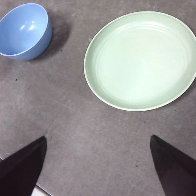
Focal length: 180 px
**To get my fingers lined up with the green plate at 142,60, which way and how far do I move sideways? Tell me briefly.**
83 mm to the right or so.

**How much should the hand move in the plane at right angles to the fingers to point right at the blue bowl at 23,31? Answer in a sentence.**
182 mm to the left and 60 mm up should do it.

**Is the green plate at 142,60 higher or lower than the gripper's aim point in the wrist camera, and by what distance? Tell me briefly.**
The green plate at 142,60 is 10 mm up.

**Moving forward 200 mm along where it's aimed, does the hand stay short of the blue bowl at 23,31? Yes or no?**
Yes

